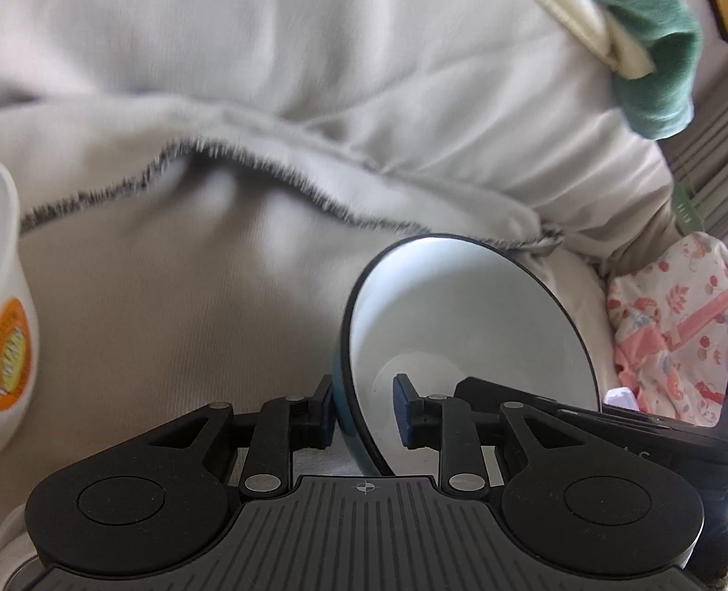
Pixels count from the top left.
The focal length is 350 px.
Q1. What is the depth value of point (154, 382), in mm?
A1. 143 millimeters

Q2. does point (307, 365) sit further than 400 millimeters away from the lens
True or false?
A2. False

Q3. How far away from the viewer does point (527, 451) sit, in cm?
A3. 7 centimeters

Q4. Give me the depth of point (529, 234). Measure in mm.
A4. 403 millimeters

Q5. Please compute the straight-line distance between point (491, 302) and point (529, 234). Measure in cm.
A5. 27 centimeters

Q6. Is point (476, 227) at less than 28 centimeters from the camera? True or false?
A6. False

